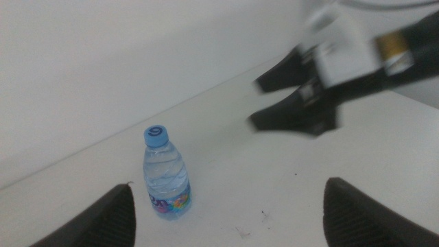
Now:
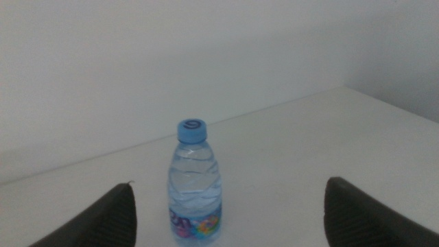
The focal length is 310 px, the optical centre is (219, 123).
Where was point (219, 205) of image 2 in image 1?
[187, 185]
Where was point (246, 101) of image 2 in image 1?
[203, 80]
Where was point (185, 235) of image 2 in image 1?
[164, 211]
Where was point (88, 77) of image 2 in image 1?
[56, 87]
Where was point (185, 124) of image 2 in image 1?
[149, 132]
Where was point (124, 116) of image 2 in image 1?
[95, 114]
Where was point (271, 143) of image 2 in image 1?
[228, 118]
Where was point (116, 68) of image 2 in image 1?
[80, 75]
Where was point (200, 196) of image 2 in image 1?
[171, 183]
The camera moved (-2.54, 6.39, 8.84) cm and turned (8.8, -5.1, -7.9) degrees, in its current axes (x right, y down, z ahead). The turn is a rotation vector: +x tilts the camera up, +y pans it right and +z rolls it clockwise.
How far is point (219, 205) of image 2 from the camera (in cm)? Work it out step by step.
In image 1: (187, 185)
Lens distortion: small
Without the rotation = (187, 185) rotated by (-8.8, 5.1, 7.9) degrees = (202, 232)
Disparity in y = 232 - 205 = 27 px
Pixels from centre = 232 - 123 = 109 px
Depth = (focal length * move down - pixels from centre * move ahead) / disparity = (310 * 6.39 - 109 * 8.84) / 27 = (1980.9 - 963.56) / 27 = 1017.34 / 27 = 37.7 cm
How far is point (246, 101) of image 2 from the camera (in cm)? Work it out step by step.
In image 1: (203, 80)
Lens distortion: small
Without the rotation = (203, 80) rotated by (-8.8, 5.1, 7.9) degrees = (233, 128)
Disparity in y = 128 - 101 = 27 px
Pixels from centre = 128 - 123 = 5 px
Depth = (focal length * move down - pixels from centre * move ahead) / disparity = (310 * 6.39 - 5 * 8.84) / 27 = (1980.9 - 44.2) / 27 = 1936.7 / 27 = 71.7 cm
